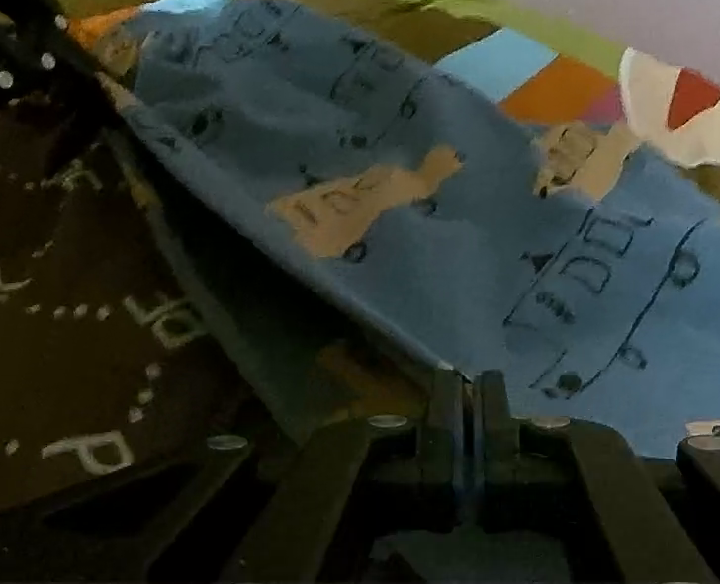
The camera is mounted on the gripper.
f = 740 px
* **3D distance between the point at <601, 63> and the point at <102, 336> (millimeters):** 313
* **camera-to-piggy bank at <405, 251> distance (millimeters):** piggy bank not found
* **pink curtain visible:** no
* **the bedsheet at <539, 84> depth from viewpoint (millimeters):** 382
